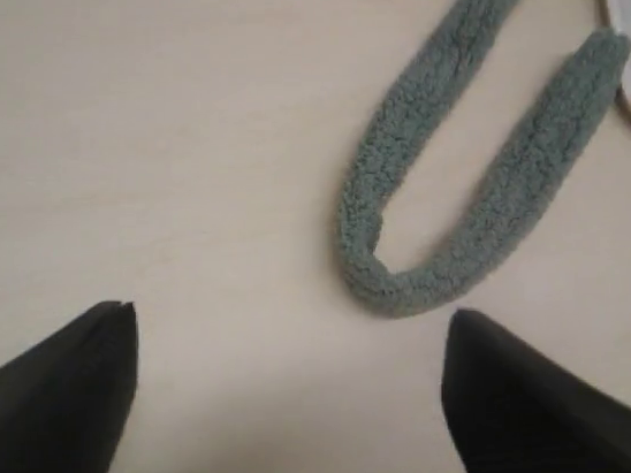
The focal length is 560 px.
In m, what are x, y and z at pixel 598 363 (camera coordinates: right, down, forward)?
(0.136, 0.061, 0.282)

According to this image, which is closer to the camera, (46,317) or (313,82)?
(46,317)

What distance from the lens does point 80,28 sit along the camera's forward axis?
0.307 metres

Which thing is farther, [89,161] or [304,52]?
[304,52]

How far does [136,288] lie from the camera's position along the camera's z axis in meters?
0.269

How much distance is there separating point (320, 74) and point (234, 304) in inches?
5.41

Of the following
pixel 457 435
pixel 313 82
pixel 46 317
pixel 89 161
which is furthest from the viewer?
pixel 313 82

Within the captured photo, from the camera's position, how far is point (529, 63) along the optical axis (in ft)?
1.088

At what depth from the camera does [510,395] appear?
9.6 cm

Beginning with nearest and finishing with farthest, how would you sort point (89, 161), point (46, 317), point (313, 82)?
point (46, 317)
point (89, 161)
point (313, 82)

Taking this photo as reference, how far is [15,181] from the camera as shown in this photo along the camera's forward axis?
0.278 metres

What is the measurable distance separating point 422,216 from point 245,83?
12.0 cm

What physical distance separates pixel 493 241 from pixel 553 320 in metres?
0.050

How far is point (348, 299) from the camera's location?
278 millimetres

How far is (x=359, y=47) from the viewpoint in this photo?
32.3 cm

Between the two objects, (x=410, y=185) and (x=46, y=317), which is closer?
(x=46, y=317)

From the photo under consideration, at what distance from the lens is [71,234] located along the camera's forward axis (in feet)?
0.897

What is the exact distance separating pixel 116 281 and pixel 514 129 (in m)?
0.225

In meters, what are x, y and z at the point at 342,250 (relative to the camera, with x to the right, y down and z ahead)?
(0.013, 0.006, 0.267)

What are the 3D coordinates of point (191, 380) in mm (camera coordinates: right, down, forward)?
(-56, 66, 259)

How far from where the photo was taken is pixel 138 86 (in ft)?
0.986

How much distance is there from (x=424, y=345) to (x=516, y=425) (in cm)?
18.4

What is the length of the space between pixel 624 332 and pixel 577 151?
0.093 m
